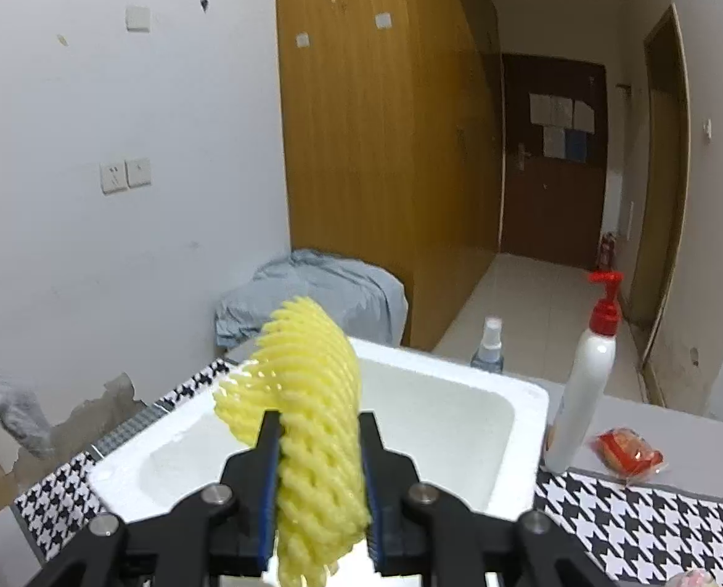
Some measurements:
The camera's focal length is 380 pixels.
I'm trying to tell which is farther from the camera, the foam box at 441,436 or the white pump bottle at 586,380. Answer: The white pump bottle.
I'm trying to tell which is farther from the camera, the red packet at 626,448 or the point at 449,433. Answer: The red packet at 626,448.
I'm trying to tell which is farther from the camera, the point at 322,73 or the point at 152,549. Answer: The point at 322,73.
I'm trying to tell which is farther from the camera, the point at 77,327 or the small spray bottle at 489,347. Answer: The point at 77,327.
